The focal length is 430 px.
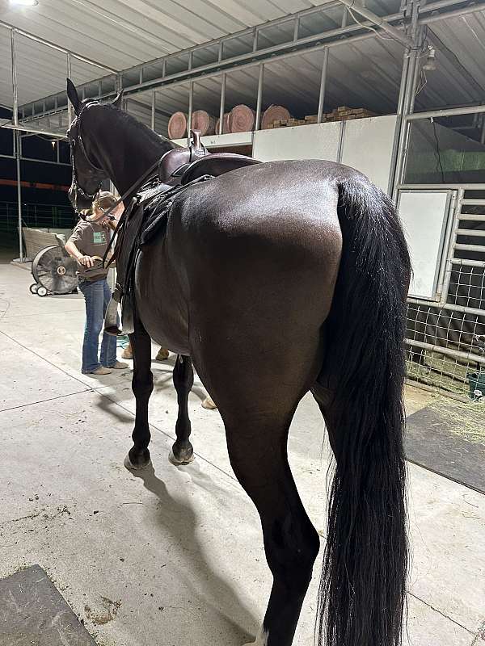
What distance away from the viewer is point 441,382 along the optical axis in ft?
13.4

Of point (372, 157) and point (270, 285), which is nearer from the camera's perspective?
point (270, 285)

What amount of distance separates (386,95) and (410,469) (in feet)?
16.7

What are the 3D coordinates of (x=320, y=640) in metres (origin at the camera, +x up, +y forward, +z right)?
(-0.87, 1.17, 0.21)

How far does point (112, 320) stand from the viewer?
2900mm

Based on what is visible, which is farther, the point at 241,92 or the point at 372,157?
the point at 241,92

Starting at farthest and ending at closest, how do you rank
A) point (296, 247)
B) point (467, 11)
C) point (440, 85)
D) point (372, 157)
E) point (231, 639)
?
1. point (440, 85)
2. point (372, 157)
3. point (467, 11)
4. point (231, 639)
5. point (296, 247)

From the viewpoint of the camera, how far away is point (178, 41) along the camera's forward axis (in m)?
5.36

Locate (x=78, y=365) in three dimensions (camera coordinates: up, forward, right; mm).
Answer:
(-412, 4129, -1588)

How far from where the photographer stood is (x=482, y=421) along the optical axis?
3391 mm

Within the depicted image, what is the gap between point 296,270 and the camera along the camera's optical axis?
111cm

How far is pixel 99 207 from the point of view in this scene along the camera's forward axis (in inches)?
145

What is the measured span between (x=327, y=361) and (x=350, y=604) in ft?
2.08

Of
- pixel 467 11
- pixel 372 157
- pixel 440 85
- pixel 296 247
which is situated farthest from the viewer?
pixel 440 85

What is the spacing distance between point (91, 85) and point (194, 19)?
148 inches

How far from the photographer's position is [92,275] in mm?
3723

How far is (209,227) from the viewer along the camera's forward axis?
1.23 m

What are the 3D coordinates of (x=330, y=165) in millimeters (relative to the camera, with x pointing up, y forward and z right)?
(473, 1273, 262)

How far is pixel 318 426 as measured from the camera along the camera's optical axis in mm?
3189

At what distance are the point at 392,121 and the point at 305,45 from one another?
1.48 metres

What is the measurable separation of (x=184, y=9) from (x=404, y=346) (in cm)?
496

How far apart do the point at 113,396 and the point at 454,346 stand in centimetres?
363
